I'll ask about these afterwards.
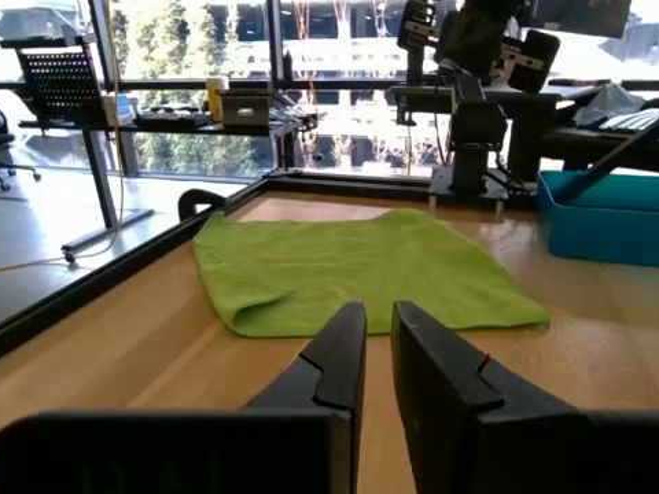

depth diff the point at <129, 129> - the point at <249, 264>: 1.7 metres
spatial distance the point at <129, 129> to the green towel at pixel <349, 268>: 2.1 metres
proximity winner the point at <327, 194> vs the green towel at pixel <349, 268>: the green towel at pixel <349, 268>
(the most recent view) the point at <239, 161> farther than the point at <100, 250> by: 0.8 metres
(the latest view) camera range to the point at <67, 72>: 2.3 metres
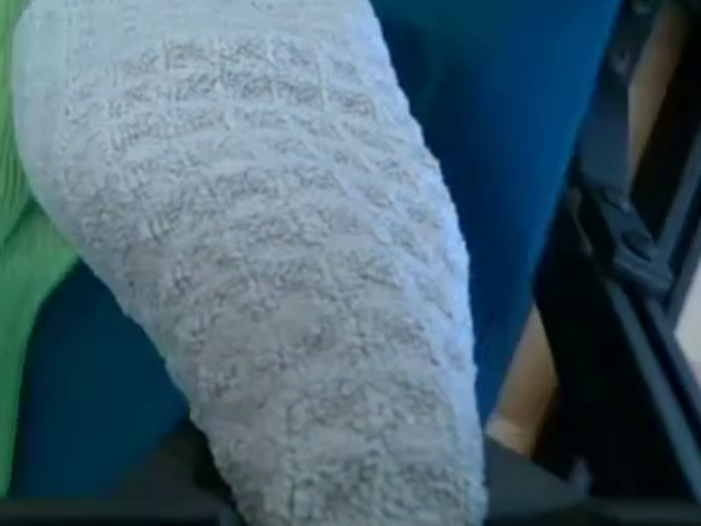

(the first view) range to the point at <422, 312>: 0.1 metres
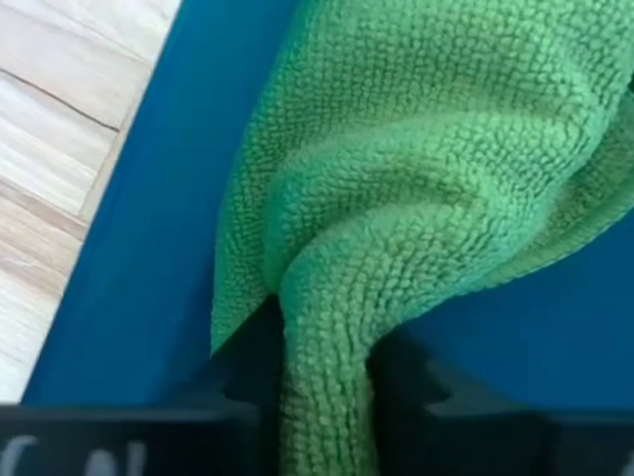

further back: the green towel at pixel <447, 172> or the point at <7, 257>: the point at <7, 257>
